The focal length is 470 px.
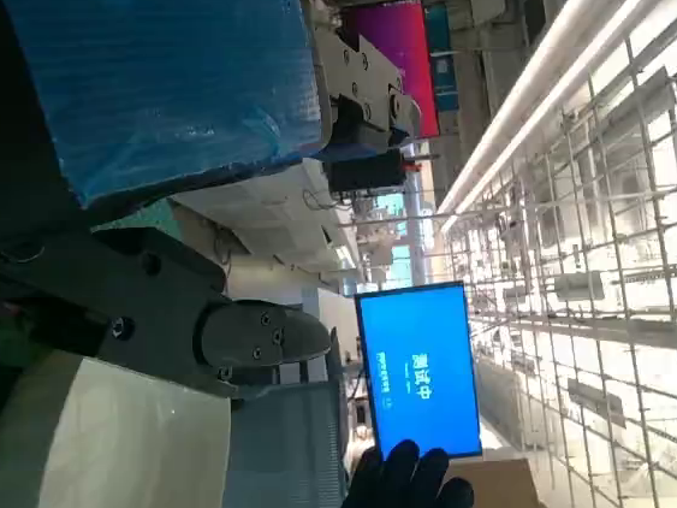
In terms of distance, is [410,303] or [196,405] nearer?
[196,405]

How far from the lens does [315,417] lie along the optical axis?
49.84 inches

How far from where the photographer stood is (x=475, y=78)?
5650 mm

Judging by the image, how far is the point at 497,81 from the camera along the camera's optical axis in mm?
5306

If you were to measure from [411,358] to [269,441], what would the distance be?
48.7 centimetres

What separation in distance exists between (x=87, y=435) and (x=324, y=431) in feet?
3.372

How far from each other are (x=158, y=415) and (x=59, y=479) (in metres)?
0.139

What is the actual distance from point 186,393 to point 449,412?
45.38 inches

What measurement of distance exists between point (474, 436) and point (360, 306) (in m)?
0.521

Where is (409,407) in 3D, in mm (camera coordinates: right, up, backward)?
(218, -471, -1440)

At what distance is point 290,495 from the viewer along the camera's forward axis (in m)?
1.269

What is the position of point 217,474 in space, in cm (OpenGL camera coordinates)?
(-10.9, -19.9, -41.8)

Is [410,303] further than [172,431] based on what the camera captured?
Yes

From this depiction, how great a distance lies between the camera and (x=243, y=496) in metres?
1.277

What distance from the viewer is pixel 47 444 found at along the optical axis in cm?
21.4

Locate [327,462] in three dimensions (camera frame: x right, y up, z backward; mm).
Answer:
(-29, -565, -1263)

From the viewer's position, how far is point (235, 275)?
3.558m

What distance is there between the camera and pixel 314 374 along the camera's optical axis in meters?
1.355

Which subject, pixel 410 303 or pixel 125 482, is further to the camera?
pixel 410 303

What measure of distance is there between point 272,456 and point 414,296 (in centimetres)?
61.8

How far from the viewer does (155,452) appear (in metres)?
0.405
